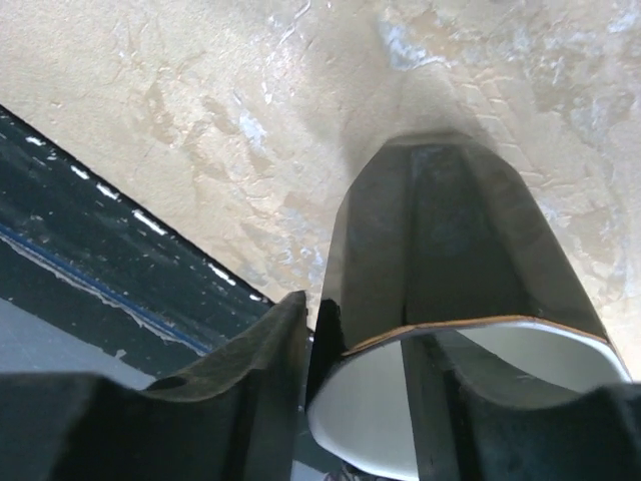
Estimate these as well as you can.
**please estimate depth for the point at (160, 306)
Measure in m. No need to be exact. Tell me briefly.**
The camera is 0.26 m from the point at (160, 306).

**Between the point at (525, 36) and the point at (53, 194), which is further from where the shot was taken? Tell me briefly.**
The point at (53, 194) sits farther back.

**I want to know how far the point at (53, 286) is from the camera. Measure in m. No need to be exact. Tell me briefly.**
I'd say 0.25 m.

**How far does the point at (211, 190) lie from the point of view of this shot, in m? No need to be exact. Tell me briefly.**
Depth: 0.21 m.

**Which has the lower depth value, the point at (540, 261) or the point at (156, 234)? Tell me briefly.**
The point at (540, 261) is the nearer one.

